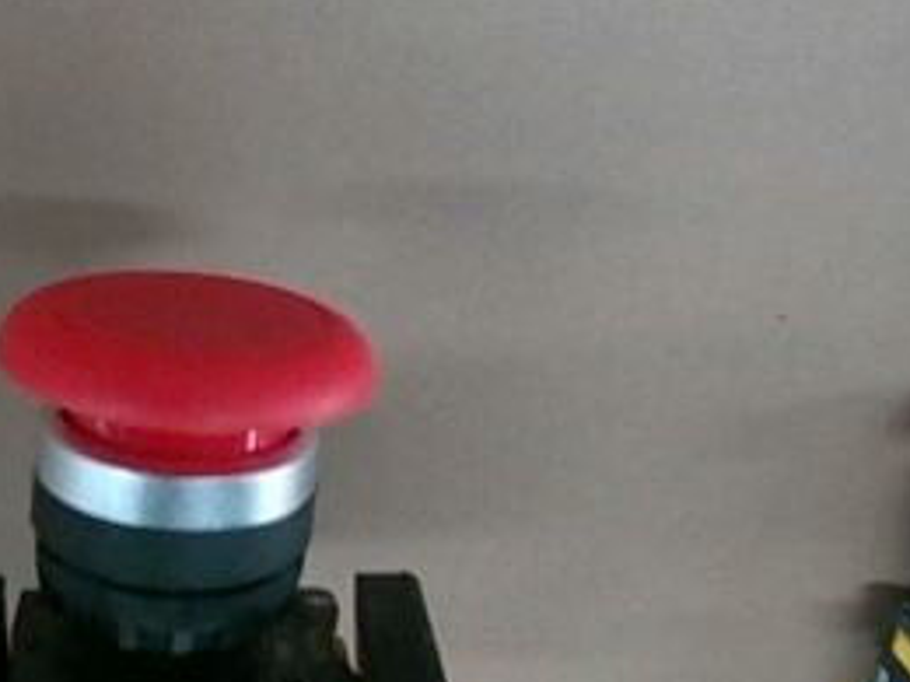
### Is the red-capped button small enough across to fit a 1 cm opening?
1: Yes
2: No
2

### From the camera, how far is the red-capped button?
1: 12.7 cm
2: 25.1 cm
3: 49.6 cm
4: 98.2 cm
1

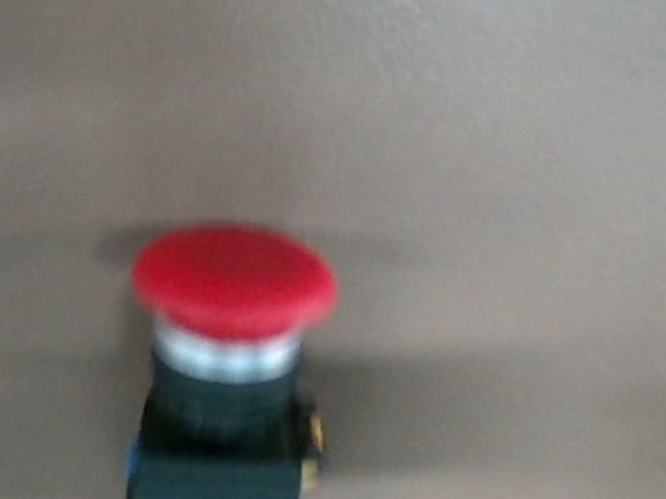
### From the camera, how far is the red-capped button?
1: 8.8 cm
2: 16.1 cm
2

